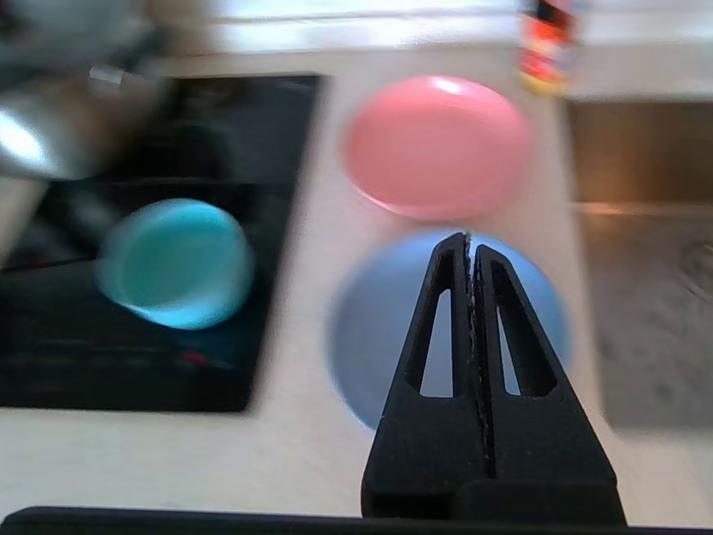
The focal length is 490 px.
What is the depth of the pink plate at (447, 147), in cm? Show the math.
Real size: about 20.1 cm
Edges: (345, 147), (530, 147)
Apparent size = 530 - 345 = 185 px
Depth = focal length * real size / apparent size = 490 * 20.1 / 185 = 53.2 cm
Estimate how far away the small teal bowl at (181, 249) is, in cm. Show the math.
Real size: about 12.0 cm
Edges: (157, 322), (198, 200)
Apparent size = sqrt((198 - 157)^2 + (322 - 200)^2) = 129 px
Depth = focal length * real size / apparent size = 490 * 12.0 / 129 = 45.6 cm
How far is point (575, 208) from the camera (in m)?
0.487
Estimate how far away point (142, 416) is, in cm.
41.9
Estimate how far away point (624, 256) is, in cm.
51.0
